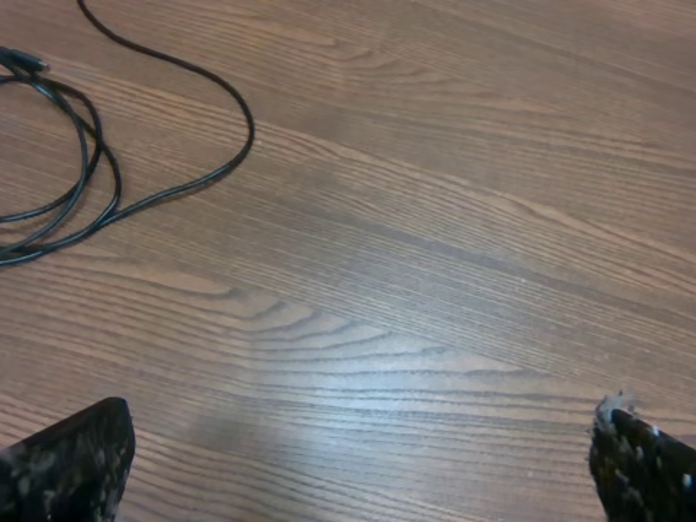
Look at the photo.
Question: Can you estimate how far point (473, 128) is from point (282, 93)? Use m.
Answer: It's about 0.194 m.

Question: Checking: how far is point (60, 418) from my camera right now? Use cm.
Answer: That's 34.2 cm.

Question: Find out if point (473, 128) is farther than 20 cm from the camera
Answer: Yep.

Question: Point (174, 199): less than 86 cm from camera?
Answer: Yep.

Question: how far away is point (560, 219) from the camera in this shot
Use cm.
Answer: 45.1 cm from the camera.

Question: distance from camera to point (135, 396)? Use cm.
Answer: Point (135, 396) sits about 35.3 cm away.

